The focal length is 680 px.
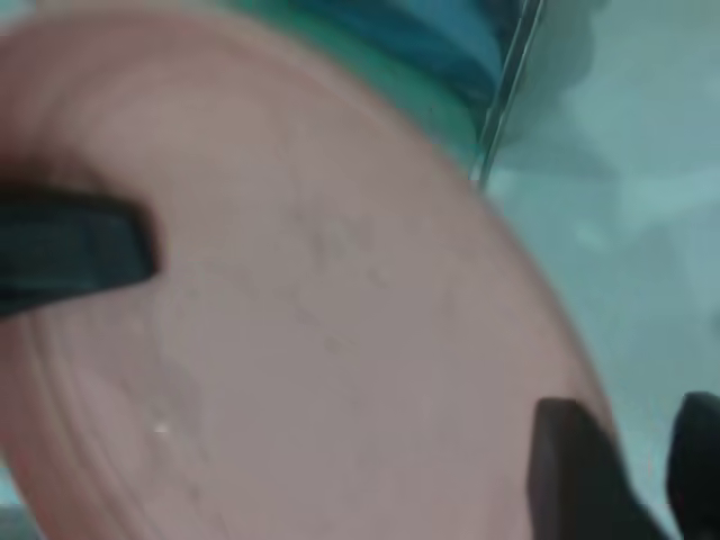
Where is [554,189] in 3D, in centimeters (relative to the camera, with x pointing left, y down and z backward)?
(-9.8, -4.2, -33.8)

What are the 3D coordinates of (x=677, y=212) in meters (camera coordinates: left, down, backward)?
(-0.130, -0.026, -0.277)

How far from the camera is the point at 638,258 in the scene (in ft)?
0.951

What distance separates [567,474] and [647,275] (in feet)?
0.698

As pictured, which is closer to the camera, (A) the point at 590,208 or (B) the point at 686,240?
(B) the point at 686,240

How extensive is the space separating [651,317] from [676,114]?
8.4 centimetres

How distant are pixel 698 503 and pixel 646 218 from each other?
0.635 ft

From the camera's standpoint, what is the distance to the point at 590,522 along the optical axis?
3.25 inches

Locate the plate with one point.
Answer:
(315, 304)

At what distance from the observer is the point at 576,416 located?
11.2 cm

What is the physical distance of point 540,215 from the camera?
1.127 feet

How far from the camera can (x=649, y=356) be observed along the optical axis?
0.279m

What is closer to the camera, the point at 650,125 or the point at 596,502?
the point at 596,502

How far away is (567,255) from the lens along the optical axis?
324 millimetres

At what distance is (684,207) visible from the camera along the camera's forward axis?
27.5 centimetres

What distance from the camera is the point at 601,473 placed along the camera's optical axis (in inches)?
3.73

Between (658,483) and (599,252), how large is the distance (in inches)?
3.92

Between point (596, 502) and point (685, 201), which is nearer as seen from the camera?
point (596, 502)
